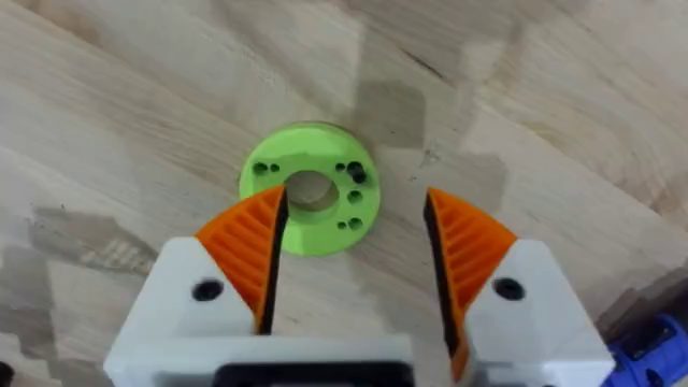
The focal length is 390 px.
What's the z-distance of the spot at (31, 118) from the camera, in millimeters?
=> 251 millimeters
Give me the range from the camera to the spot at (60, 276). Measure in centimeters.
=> 29.7 centimeters
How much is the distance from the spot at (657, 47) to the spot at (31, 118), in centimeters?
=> 38.4 centimeters
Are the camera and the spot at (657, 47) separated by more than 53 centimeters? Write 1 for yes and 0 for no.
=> 0
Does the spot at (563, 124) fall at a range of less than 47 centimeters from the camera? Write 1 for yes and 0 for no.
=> 1
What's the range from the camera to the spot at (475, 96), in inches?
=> 9.5 inches
